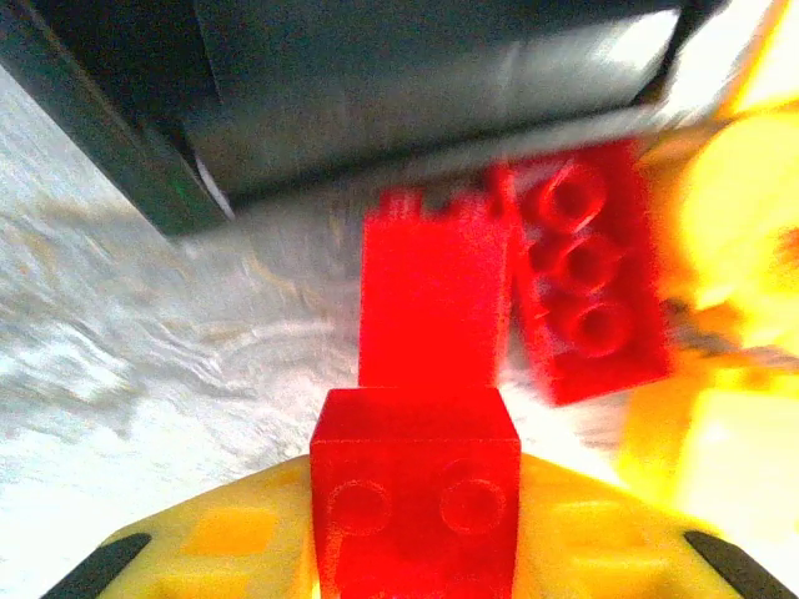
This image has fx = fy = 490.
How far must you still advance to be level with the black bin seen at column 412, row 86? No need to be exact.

About 3 cm

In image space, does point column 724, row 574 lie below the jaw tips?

Yes

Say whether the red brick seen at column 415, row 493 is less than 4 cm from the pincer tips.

Yes

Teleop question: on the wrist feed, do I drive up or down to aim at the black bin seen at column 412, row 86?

Up

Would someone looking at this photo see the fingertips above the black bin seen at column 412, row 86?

No

